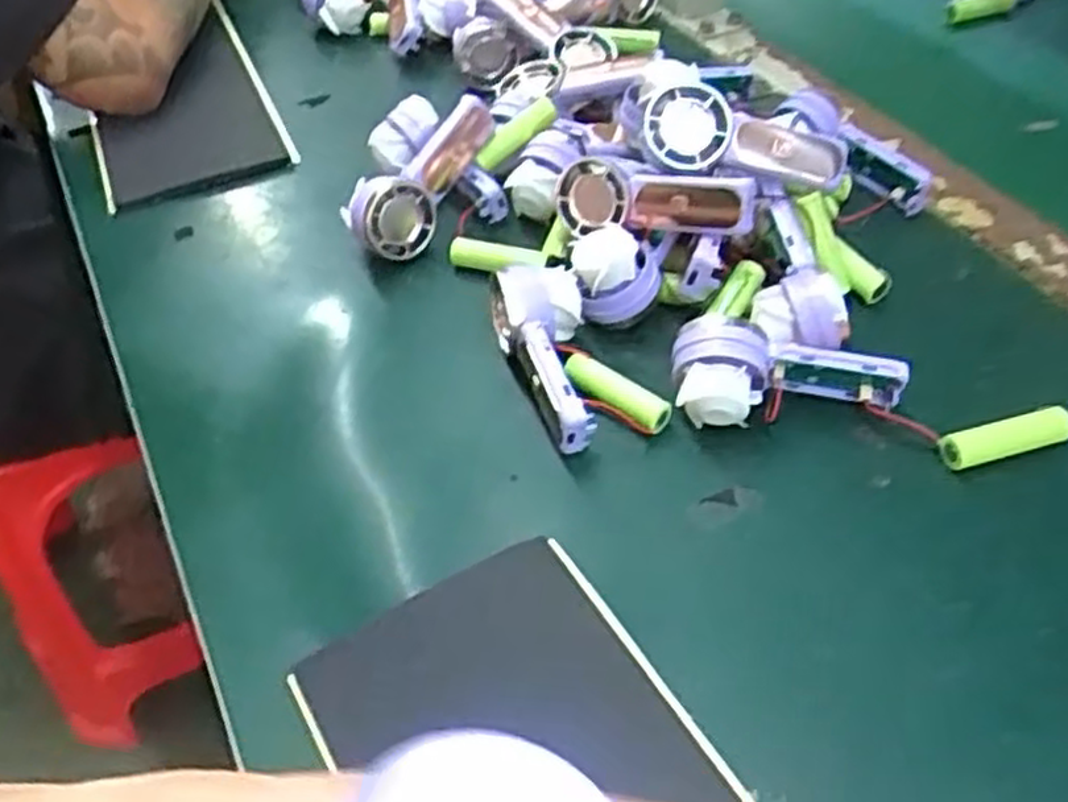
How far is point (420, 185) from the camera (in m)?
0.49
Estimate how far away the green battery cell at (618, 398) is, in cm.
41.0
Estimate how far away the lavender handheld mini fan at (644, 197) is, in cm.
44.2
